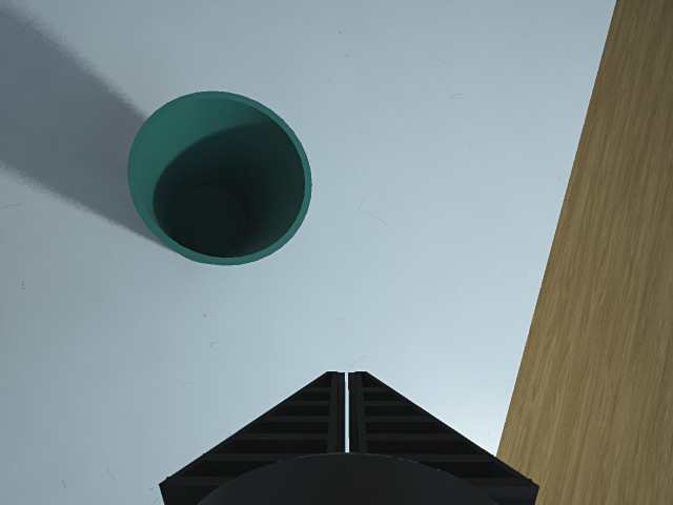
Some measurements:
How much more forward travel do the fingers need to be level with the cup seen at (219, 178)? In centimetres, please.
13.8 centimetres from the fingertips.
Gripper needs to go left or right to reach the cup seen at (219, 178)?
Looks like left.
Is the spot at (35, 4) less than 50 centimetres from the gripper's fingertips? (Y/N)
Y.
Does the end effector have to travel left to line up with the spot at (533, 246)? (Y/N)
N.
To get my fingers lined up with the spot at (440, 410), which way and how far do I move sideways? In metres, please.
Approximately 0.066 metres right.
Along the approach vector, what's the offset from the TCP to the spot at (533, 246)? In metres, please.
Around 0.215 metres forward.
